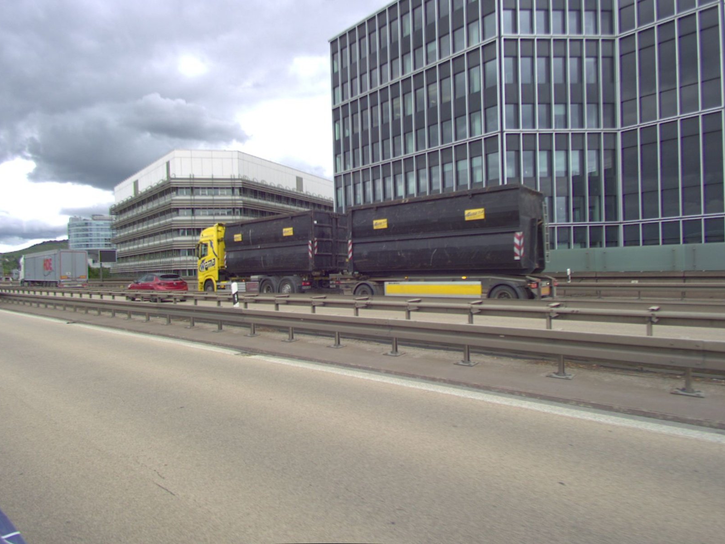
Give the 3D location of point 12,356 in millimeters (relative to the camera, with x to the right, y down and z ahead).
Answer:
(-7100, 1655, 8721)

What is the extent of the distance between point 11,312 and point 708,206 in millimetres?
50019

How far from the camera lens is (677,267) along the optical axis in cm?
1834

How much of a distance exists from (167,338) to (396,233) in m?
8.47

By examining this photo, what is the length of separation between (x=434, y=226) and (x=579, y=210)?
4214mm

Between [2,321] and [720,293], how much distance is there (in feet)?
88.3

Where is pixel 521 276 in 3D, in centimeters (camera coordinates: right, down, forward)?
(478, 13, 1406)

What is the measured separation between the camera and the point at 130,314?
47.5ft

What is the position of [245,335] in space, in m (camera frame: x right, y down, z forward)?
(-2.76, 1.45, 10.53)

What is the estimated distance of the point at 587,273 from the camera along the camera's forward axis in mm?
13882

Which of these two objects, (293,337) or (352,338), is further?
(293,337)

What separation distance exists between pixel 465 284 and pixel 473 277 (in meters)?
0.63

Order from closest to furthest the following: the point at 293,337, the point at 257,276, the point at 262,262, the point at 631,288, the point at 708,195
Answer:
the point at 293,337 → the point at 631,288 → the point at 262,262 → the point at 257,276 → the point at 708,195

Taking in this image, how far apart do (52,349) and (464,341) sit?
8.83m

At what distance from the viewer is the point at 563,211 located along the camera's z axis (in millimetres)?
12692

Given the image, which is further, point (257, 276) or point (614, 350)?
point (257, 276)

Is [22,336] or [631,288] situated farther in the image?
[631,288]

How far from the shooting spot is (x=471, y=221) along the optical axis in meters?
14.4

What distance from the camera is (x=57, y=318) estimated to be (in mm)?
16600

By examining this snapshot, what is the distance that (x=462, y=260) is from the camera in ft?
48.1

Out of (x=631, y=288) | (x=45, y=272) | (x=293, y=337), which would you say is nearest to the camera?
(x=293, y=337)

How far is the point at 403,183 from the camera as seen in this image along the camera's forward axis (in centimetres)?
5034

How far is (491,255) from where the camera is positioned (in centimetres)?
1399
